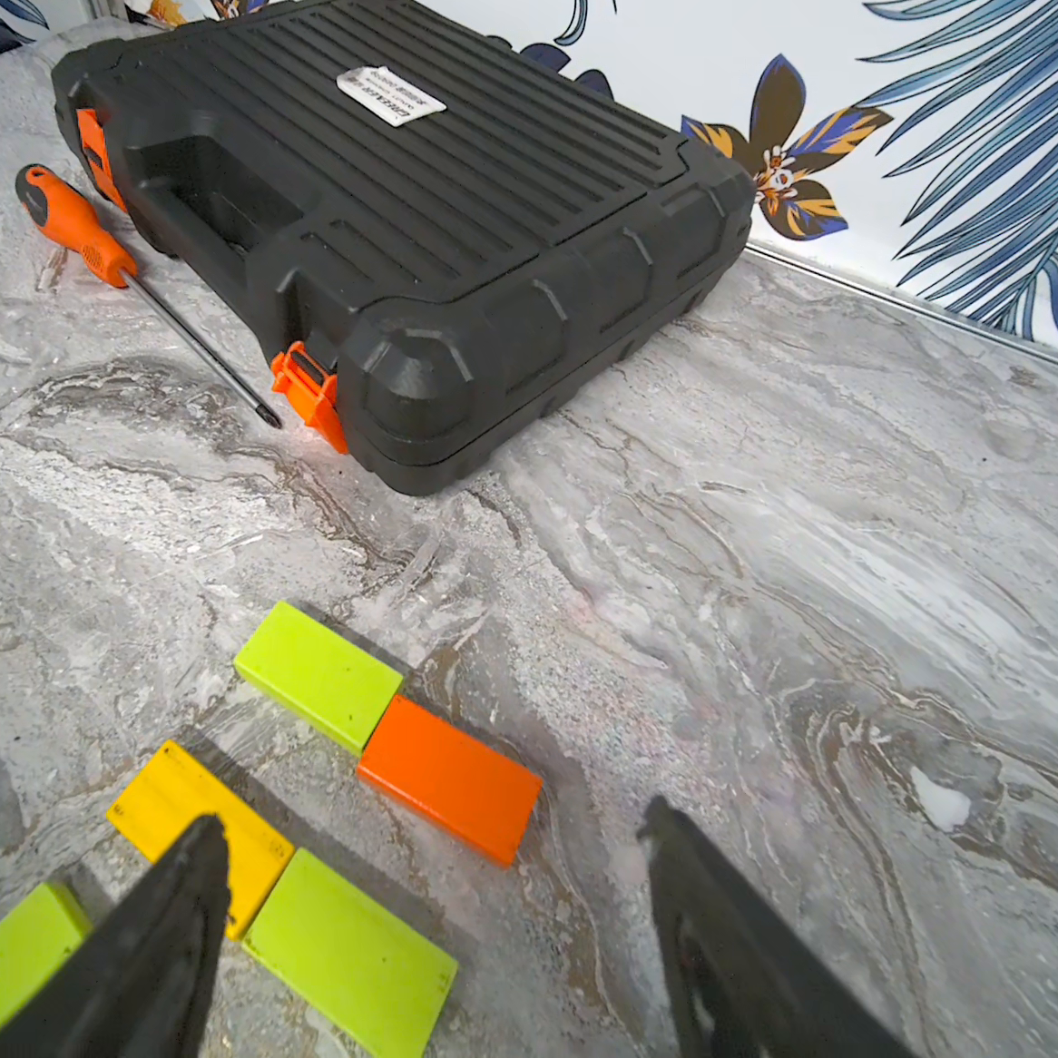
(1) Could you tell me how long the orange brick at (x=448, y=788) is in the real world (inches)? Tell me briefly.
Solution: About 2.4 inches.
(2) Tell me which of the case and the green brick at (x=351, y=949) sits nearer to the lens. Answer in a sentence.
Solution: I'd say the green brick.
(3) i need the depth for the orange brick at (x=448, y=788)
Answer in inches. Answer in a sentence.
Solution: It's roughly 8.4 inches from the lens.
